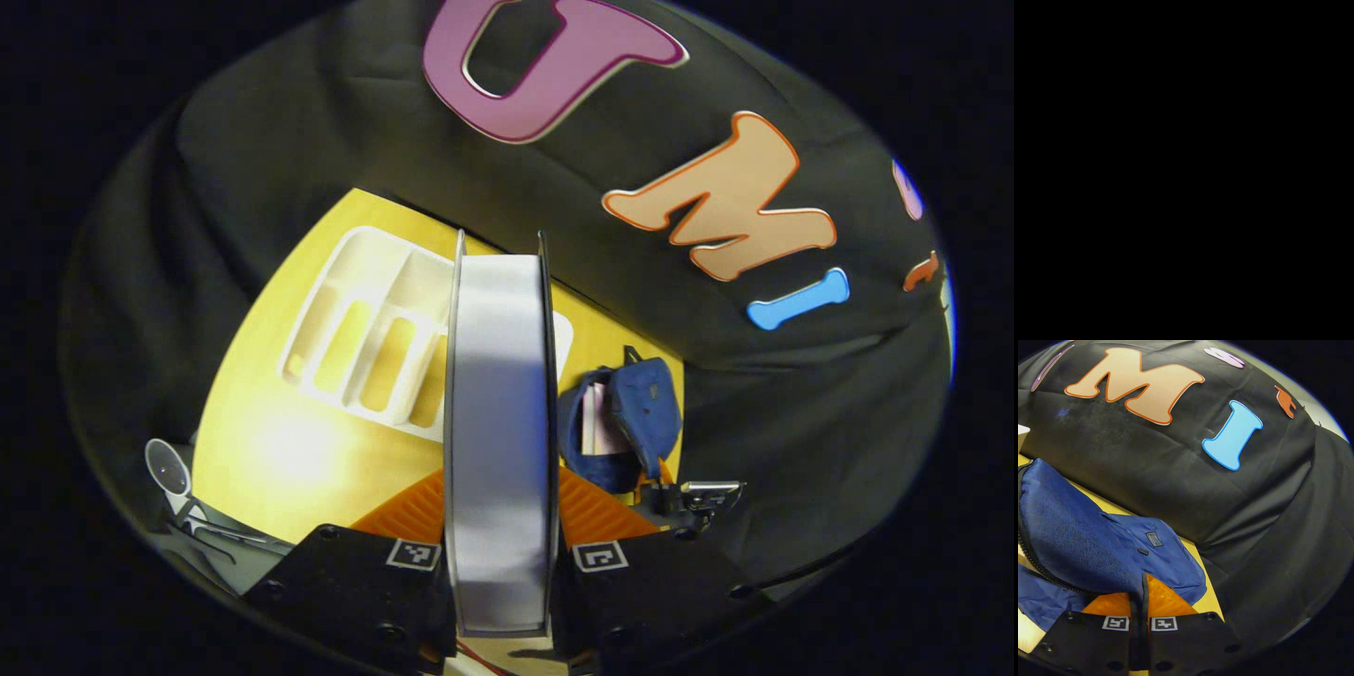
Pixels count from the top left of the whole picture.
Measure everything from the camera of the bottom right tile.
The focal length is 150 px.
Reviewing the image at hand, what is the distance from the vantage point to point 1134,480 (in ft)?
1.530

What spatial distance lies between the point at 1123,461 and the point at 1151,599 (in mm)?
455

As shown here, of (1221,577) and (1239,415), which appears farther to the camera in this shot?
(1221,577)

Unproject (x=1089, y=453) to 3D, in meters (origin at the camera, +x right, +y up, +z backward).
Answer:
(-0.302, 0.213, -0.385)

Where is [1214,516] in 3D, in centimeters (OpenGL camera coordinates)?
(11.7, -3.7, -60.7)

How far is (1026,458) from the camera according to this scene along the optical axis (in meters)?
0.306

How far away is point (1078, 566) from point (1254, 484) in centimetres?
65.1

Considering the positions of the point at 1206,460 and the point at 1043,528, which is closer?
the point at 1043,528

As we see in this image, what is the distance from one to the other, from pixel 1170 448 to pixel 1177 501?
0.209m

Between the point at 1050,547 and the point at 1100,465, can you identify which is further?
the point at 1100,465

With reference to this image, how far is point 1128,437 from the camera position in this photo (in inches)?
15.54

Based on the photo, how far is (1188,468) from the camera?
487mm

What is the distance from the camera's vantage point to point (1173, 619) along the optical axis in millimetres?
62

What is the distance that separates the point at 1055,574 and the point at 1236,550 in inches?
30.56

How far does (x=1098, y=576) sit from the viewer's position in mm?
82

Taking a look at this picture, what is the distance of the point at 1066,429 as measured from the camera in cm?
31.9

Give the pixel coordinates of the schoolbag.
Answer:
(1085, 545)

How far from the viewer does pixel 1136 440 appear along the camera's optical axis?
0.405m
